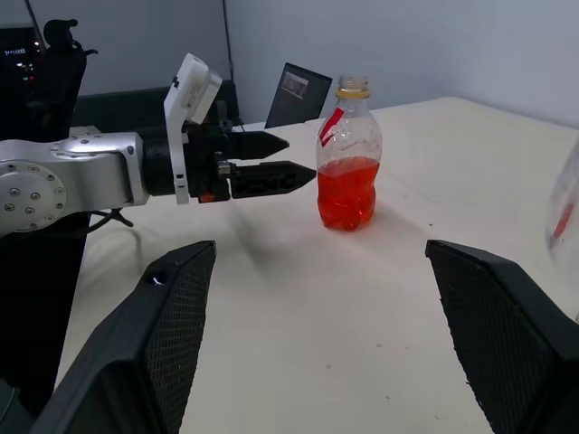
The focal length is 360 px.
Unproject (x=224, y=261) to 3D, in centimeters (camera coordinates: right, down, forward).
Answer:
(-5.8, 4.3, 33.7)

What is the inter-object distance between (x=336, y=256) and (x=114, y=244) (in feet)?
0.75

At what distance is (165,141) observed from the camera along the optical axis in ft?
0.95

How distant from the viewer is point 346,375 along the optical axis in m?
0.23

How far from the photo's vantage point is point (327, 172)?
33.8 cm

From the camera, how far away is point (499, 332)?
70mm

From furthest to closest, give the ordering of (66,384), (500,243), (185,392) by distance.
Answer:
(500,243) → (185,392) → (66,384)

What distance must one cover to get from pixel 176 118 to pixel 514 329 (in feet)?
0.83

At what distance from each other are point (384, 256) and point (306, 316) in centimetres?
10.5

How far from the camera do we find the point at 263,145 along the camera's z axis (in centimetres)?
33.2

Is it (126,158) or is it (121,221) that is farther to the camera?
(121,221)

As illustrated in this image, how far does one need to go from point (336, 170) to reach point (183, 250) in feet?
0.85

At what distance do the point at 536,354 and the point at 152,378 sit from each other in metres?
0.07

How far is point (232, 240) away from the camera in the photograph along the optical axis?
14.45 inches

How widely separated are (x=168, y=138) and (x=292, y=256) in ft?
0.50

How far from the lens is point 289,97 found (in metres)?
0.94

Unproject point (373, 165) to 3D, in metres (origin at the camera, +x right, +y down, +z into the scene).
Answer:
(0.082, -0.049, 0.338)

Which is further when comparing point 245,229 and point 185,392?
point 245,229

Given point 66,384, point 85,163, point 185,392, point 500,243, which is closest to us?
point 66,384

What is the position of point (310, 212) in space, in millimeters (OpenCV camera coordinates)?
(28, -4, 407)

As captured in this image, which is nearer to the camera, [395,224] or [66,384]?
[66,384]

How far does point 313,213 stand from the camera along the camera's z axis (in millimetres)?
405

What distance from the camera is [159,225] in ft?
1.31
